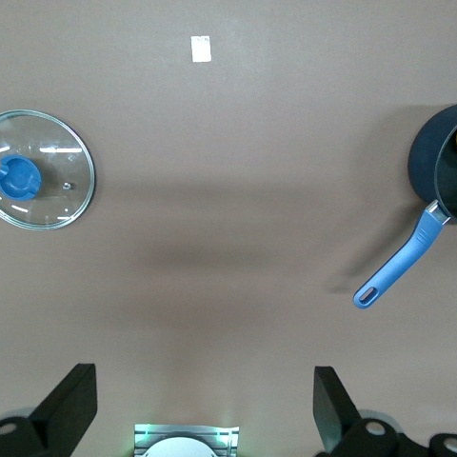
How far must I translate sideways so my jaws align with the lid @ [31, 167]? Round it.
Answer:
left by 25 centimeters
So is the blue knob left of the fingers, or right of them?
Answer:
left
Advance the TCP 20 centimeters along its approach direction: would it remain short of the lid @ [31, 167]? (Y/N)
Answer:
Y
